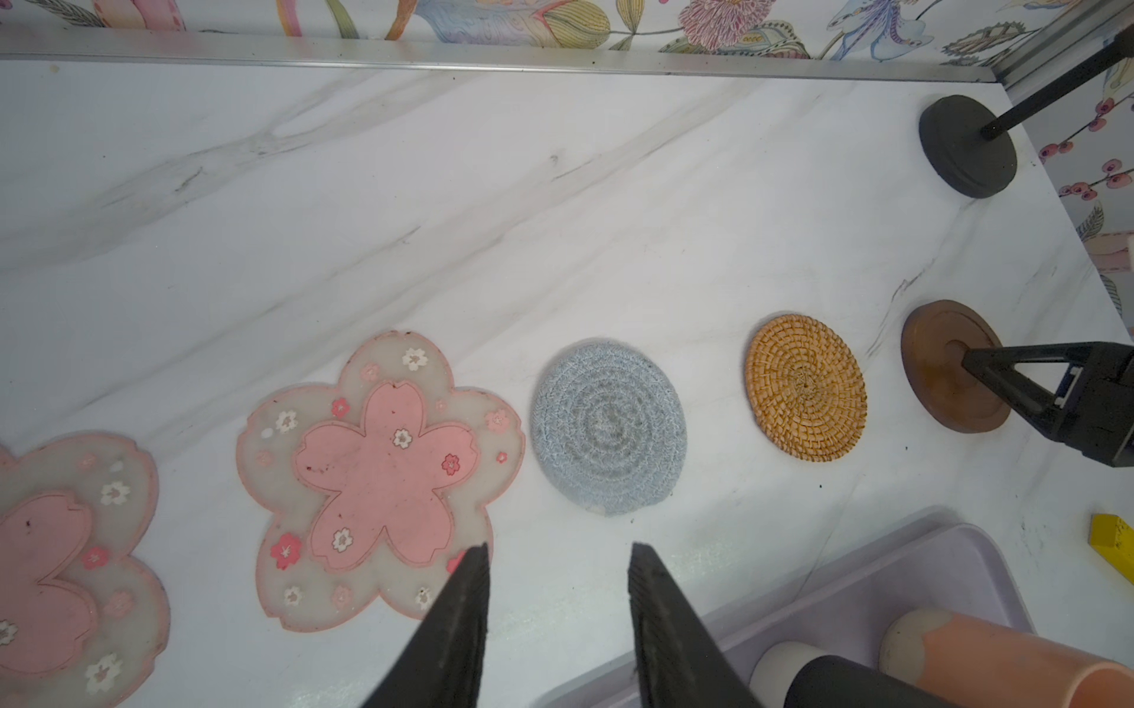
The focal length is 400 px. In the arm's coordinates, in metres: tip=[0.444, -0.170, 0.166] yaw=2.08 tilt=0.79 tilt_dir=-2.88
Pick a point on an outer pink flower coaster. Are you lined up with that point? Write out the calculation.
Outer pink flower coaster: at (375, 463)
Going straight down, the gripper lands at: (501, 511)
Error right in the picture ≈ -0.072 m
Error up in the picture ≈ 0.025 m
Picture right, in the arm's axes = (cos(yaw), sin(yaw)) = (cos(2.08), sin(2.08)) = (-0.487, 0.873)
Picture up, in the arm's axes = (-sin(yaw), cos(yaw)) = (-0.873, -0.487)
Move = error right × picture right + error up × picture up = -0.072 × (-0.487, 0.873) + 0.025 × (-0.873, -0.487) = (0.013, -0.075) m
Target = tip + move = (0.444, -0.170) + (0.013, -0.075) = (0.457, -0.245) m
Distance to move = √(0.013² + (-0.075)²) = 0.076 m
Lined up (within 0.02 m)? 0.076 ≥ 0.02, so no
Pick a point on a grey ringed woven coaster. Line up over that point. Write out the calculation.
Grey ringed woven coaster: at (608, 419)
Going straight down, the gripper lands at: (501, 511)
Error right in the picture ≈ 0.068 m
Error up in the picture ≈ 0.052 m
Picture right, in the arm's axes = (cos(yaw), sin(yaw)) = (cos(2.08), sin(2.08)) = (-0.487, 0.873)
Picture up, in the arm's axes = (-sin(yaw), cos(yaw)) = (-0.873, -0.487)
Move = error right × picture right + error up × picture up = 0.068 × (-0.487, 0.873) + 0.052 × (-0.873, -0.487) = (-0.079, 0.034) m
Target = tip + move = (0.444, -0.170) + (-0.079, 0.034) = (0.365, -0.136) m
Distance to move = √((-0.079)² + 0.034²) = 0.086 m
Lined up before moving (within 0.02 m)? 0.086 ≥ 0.02, so no
